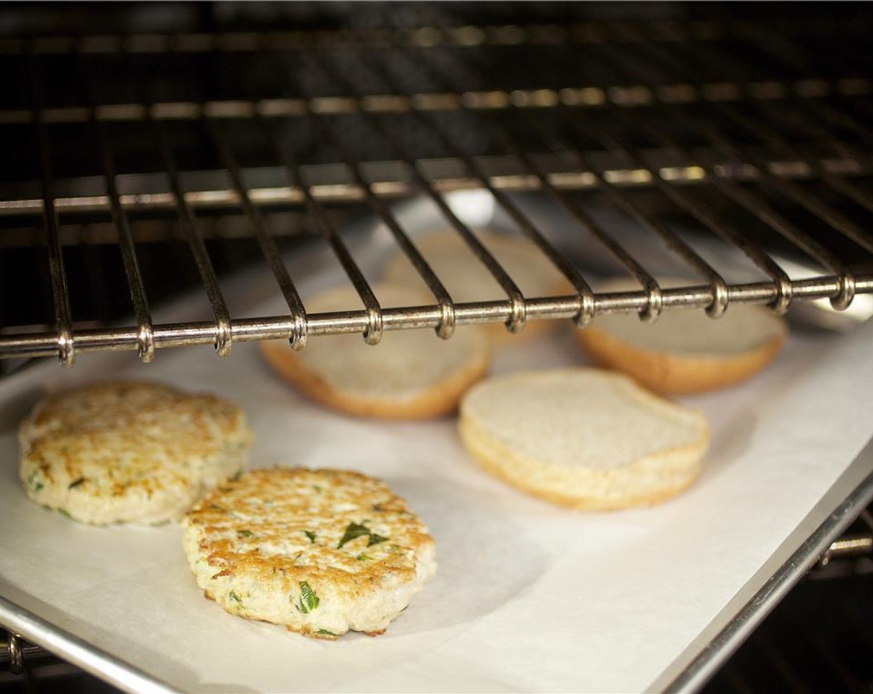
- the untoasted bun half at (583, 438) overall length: 10.1 cm
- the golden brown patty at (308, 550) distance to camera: 57.8 cm
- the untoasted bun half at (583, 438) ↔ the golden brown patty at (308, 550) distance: 15.1 cm
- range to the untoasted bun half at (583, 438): 68.0 cm
